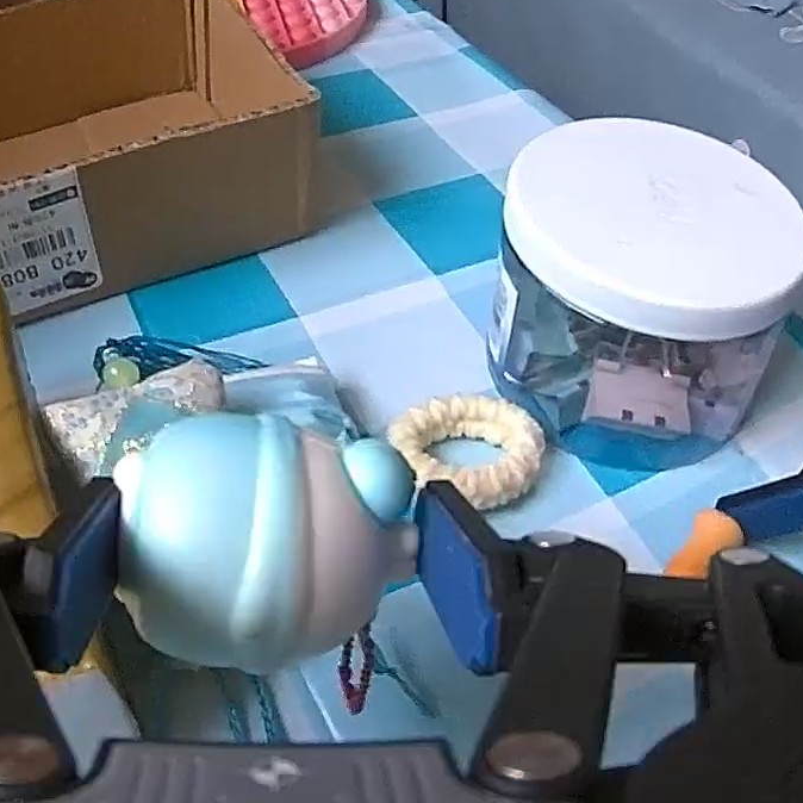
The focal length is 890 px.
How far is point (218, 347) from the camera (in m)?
0.305
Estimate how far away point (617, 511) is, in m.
0.244
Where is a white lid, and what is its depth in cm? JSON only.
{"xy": [664, 232], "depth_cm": 23.4}
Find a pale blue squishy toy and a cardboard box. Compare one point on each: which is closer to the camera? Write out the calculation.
Pale blue squishy toy: at (267, 539), depth ≈ 12.7 cm
Cardboard box: at (61, 184), depth ≈ 28.3 cm
Compare the depths: 12.7 < 28.3
Closer to the camera: pale blue squishy toy
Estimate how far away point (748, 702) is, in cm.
6.1
